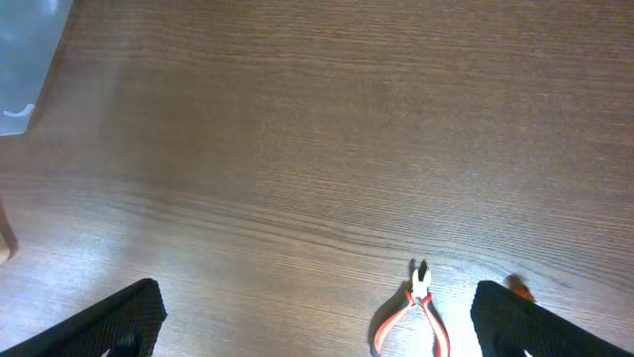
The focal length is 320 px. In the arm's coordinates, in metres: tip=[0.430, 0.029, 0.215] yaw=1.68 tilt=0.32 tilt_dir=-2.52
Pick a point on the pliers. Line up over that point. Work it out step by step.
Pliers: pixel (419, 297)
Where the gripper would land: (352, 179)
Offset right in the image ≈ 0.069 m
Offset up in the image ≈ -0.115 m
Image right, in the arm's axes = (cos(yaw), sin(yaw)) = (cos(1.68), sin(1.68)) = (-0.109, 0.994)
Image up, in the arm's axes = (-sin(yaw), cos(yaw)) = (-0.994, -0.109)
Move = offset right × image right + offset up × image up = 0.069 × (-0.109, 0.994) + (-0.115) × (-0.994, -0.109) = (0.107, 0.081) m
Goal = tip + move = (0.430, 0.029) + (0.107, 0.081) = (0.537, 0.110) m
Length of the move = √(0.107² + 0.081²) = 0.134 m
Already lined up (within 0.02 m)? 0.134 ≥ 0.02, so no
